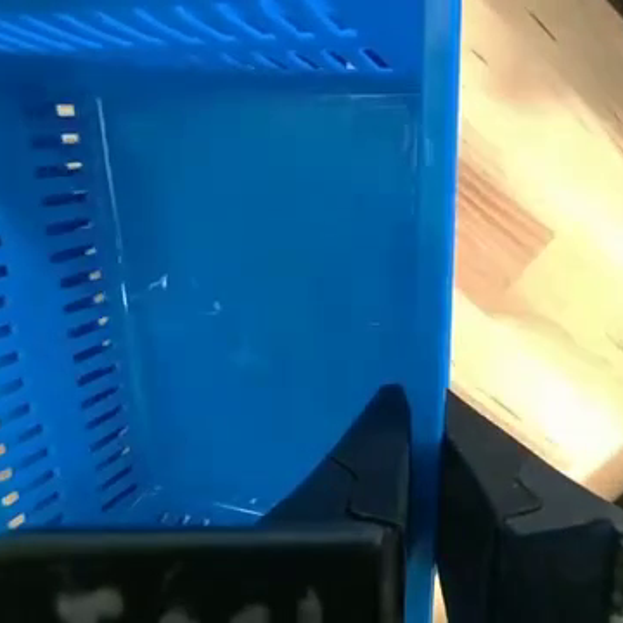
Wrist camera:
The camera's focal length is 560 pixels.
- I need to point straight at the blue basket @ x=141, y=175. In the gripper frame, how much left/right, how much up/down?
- 78 millimeters to the left, then 35 millimeters up
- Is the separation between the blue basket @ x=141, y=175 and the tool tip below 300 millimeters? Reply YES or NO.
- YES
